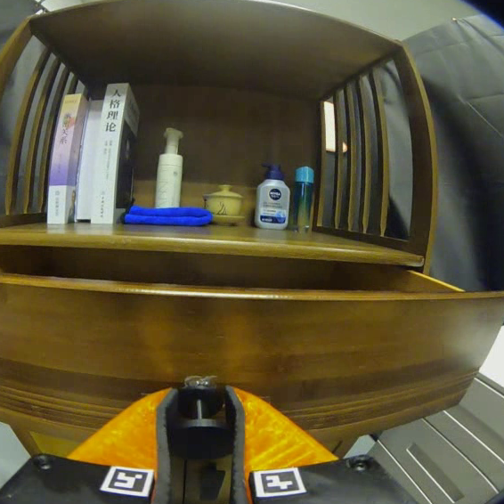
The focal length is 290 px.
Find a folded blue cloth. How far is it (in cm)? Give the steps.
Location: (167, 216)
Edge pixels: (125, 215), (213, 217)
Size in the image = sqrt((213 - 125)**2 + (217 - 215)**2) = 88 px
Real size ~ 13.5 cm
Distance from the camera = focal length * real size / size in the image = 290 * 13.5 / 88 = 44.5 cm
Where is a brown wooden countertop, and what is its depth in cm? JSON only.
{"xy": [202, 241], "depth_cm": 26.6}
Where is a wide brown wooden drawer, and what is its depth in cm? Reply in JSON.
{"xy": [192, 337], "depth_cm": 14.7}
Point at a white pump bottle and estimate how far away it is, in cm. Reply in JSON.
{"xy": [168, 168], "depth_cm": 46.3}
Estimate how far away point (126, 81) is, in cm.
47.8
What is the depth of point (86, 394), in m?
0.15
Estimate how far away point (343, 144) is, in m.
0.46
